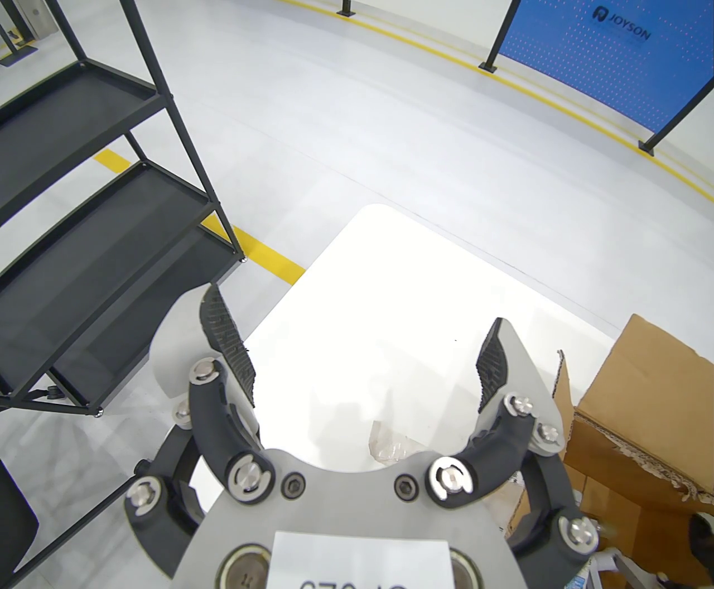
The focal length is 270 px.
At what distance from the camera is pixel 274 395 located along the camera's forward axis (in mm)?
393

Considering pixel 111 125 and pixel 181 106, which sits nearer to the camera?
pixel 111 125

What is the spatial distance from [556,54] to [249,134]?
2.293 metres

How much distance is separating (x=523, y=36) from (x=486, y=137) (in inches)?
39.45

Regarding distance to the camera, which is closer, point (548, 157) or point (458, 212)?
point (458, 212)

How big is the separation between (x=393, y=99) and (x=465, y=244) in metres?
1.181

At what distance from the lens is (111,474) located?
81.1 cm

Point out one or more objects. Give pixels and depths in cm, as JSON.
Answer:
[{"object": "rack", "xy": [85, 250], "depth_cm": 77.3}]

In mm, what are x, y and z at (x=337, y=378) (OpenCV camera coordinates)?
(-12, 121, 414)

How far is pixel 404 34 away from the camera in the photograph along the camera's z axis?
2.096 m

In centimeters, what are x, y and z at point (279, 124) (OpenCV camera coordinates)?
(-39.0, -103.7, 153.7)

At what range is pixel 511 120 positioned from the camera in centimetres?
177.2

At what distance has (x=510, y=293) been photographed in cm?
50.8

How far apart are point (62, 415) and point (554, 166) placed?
9.060 feet

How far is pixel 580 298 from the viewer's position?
4.067 feet

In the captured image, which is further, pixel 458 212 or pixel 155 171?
pixel 458 212

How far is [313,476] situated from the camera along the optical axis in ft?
0.202

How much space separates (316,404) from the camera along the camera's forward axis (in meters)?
0.395
